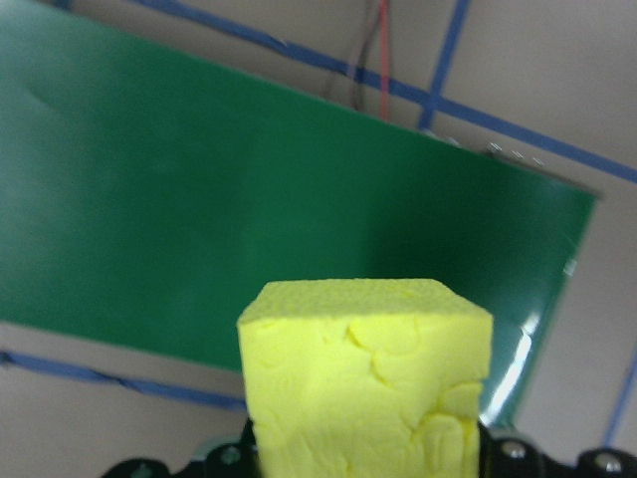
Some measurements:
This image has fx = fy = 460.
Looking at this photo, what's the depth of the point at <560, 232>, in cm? 25.9 centimeters
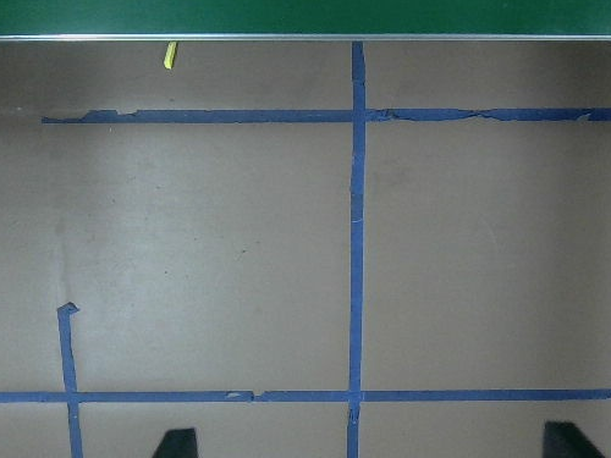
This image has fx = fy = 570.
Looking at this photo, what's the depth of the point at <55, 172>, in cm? 46.1 centimeters
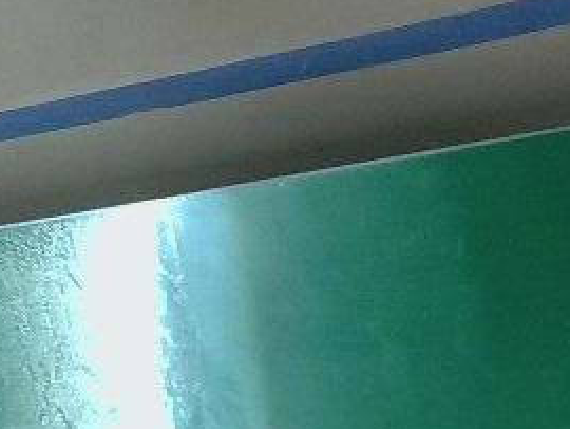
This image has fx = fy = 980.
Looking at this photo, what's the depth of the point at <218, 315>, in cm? 25.3 centimeters
